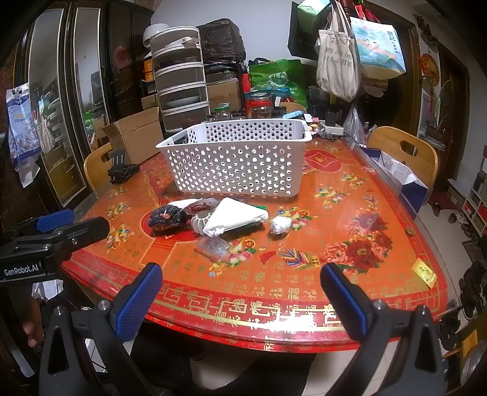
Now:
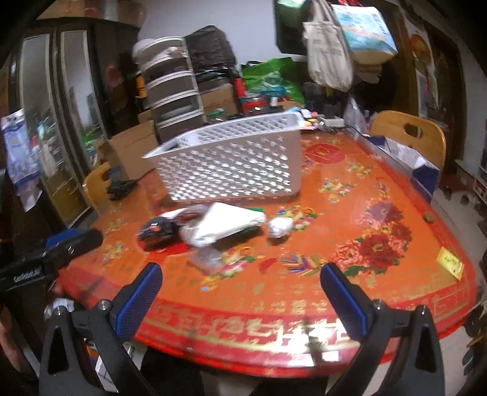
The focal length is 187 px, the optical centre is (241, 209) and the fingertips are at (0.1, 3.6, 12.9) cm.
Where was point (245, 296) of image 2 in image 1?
[248, 282]
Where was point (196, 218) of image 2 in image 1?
[206, 210]
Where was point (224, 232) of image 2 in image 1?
[232, 225]
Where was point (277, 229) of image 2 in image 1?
[278, 226]
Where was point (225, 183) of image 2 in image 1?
[231, 180]
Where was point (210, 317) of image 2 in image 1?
[217, 299]
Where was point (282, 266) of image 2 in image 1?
[280, 258]
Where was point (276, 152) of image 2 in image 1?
[282, 158]
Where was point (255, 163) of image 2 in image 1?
[262, 165]
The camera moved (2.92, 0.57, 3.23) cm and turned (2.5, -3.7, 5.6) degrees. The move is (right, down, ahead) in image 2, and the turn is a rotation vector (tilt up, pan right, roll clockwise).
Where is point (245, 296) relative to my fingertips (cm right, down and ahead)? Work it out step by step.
In image 1: (248, 282)
Lens distortion: small
Corrected for the turn = (248, 282) rotated by (-2.5, 3.7, -5.6) degrees = (268, 290)
Disparity in x = 268 - 245 = 23 px
Pixels from centre = 268 - 241 = 27 px
Depth = (focal length · move right - pixels from centre · move ahead) / disparity = (187 · 2.92 - 27 · 3.23) / 23 = (546.04 - 87.21) / 23 = 458.83 / 23 = 19.9 cm
Right of the camera ≈ 0.5 cm
Down from the camera ≈ 10.0 cm
Offset = (right, down, depth) - fingertips = (0.5, 10.0, 19.9) - (0.1, 3.6, 12.9) = (0.4, 6.4, 7.0) cm
Between the fingers? no
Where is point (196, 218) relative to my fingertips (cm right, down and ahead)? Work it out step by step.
In image 1: (206, 210)
Lens distortion: small
Corrected for the turn = (206, 210) rotated by (-2.5, 3.7, -5.6) degrees = (219, 221)
Disparity in x = 219 - 196 = 23 px
Pixels from centre = 219 - 241 = -22 px
Depth = (focal length · move right - pixels from centre · move ahead) / disparity = (187 · 2.92 - (-22) · 3.23) / 23 = (546.04 - (-71.06)) / 23 = 617.1 / 23 = 26.8 cm
Right of the camera = (x - centre x) · depth / focal length = (196 - 241) · 26.8 / 187 = -6.4 cm
Down from the camera = (y - centre y) · depth / focal length = (218 - 209) · 26.8 / 187 = 1.3 cm
Offset = (right, down, depth) - fingertips = (-6.4, 1.3, 26.8) - (0.1, 3.6, 12.9) = (-6.5, -2.3, 13.9) cm
Between the fingers? no
